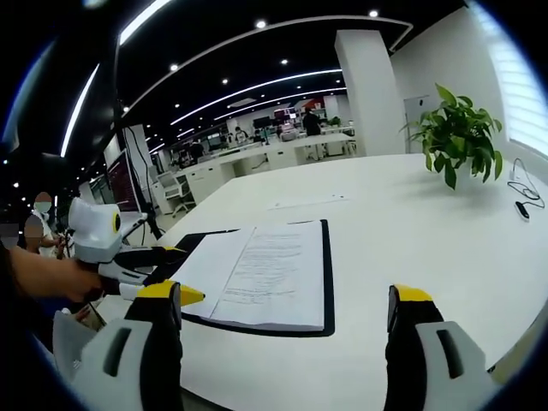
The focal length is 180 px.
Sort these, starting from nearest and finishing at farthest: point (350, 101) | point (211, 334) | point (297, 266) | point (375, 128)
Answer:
1. point (211, 334)
2. point (297, 266)
3. point (375, 128)
4. point (350, 101)

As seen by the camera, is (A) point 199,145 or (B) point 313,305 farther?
(A) point 199,145

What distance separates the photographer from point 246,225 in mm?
556

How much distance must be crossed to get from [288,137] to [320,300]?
397.6cm

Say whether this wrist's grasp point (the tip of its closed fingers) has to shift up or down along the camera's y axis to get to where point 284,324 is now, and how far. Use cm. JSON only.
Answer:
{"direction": "down", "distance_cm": 10.1}

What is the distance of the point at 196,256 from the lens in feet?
1.47

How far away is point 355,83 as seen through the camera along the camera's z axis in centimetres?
200.1

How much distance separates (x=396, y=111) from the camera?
2.06 meters

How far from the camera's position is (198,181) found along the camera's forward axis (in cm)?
272.5

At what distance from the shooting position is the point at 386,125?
7.213ft

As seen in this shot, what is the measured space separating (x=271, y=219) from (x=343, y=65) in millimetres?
3100

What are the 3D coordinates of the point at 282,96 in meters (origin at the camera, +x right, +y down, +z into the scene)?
(0.059, -3.940, 5.393)

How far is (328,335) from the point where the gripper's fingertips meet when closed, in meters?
0.15

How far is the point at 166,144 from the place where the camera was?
4.91 meters

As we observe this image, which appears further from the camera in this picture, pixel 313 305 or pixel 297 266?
pixel 297 266

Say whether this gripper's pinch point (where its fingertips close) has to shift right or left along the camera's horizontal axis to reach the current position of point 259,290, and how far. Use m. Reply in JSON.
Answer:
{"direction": "left", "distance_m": 0.043}

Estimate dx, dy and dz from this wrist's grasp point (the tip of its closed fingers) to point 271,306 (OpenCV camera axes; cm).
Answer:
(-1.9, 9.1, 13.0)

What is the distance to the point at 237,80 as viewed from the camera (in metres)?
3.92

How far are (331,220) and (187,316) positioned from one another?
0.41 m

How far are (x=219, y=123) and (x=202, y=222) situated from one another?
589.7cm

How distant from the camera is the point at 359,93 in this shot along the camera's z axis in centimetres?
206.7

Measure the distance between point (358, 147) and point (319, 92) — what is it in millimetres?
4054

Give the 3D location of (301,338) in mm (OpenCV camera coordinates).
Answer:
(29, 179, 204)

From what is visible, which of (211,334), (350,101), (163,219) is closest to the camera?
(211,334)

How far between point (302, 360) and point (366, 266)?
199 millimetres

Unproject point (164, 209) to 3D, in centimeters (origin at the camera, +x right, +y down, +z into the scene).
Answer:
(-237.6, -1.1, 314.6)

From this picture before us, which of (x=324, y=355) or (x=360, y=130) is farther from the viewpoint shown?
(x=360, y=130)
